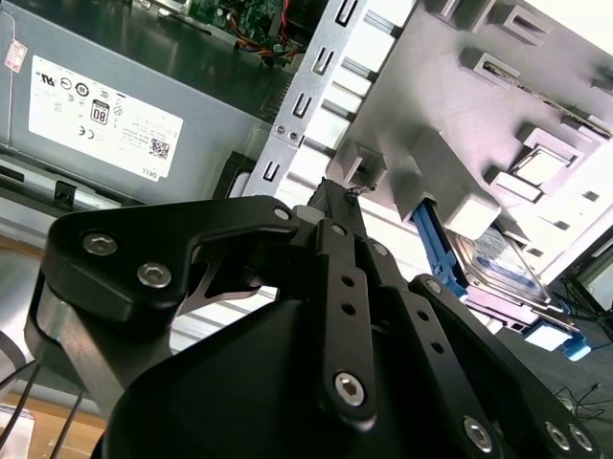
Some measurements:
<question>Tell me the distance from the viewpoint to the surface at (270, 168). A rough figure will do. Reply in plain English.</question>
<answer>Seen from the camera, the surface at (270, 168) lies at a depth of 196 mm.</answer>
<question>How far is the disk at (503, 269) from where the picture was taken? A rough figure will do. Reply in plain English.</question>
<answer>The disk at (503, 269) is at a depth of 293 mm.</answer>
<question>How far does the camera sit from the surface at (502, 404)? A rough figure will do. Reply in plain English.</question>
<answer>The surface at (502, 404) appears at a camera distance of 88 mm.</answer>
